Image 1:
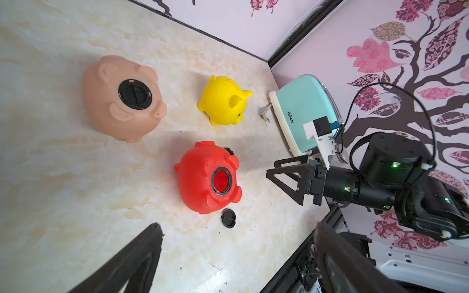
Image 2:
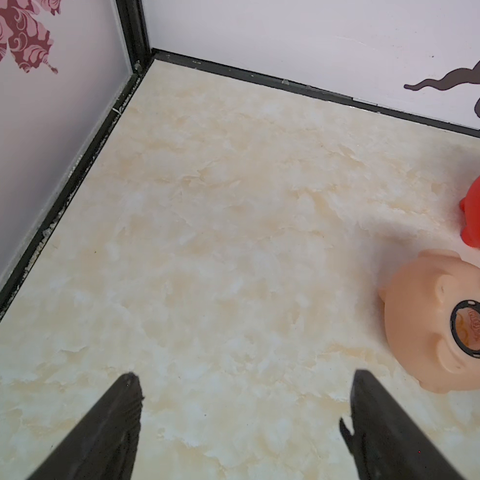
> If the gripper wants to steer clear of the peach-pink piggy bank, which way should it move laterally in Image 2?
left
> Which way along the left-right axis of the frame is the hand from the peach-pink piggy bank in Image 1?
right
